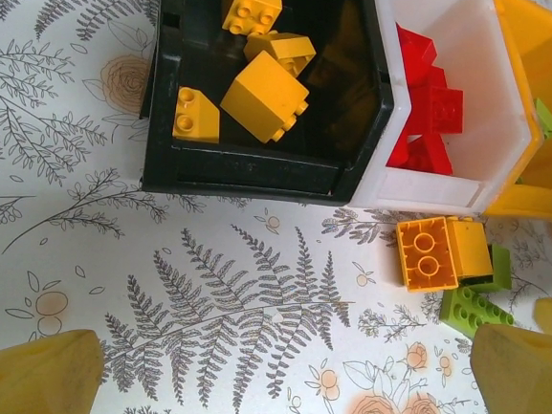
Looking at this photo, what's the depth of the spot at (232, 136)? approx. 23.7 centimeters
Given the spot at (38, 98) and the spot at (231, 49), return the one closer to the camera. the spot at (38, 98)
Estimate the camera's range to the spot at (415, 319). approx. 26.2 centimeters
Tell me the distance between the camera and the spot at (337, 347). approx. 22.9 centimeters
Tell me how far into the scene the spot at (406, 27) sits, measured from the camera. approx. 31.5 centimeters
What is the distance between the camera and the spot at (178, 355)? approx. 19.0 centimeters
Distance of the spot at (231, 49) relative to the spot at (38, 98)? approx. 12.3 centimeters
Could you tell me how far apart the spot at (232, 136) and the spot at (415, 319) really are? approx. 17.9 centimeters
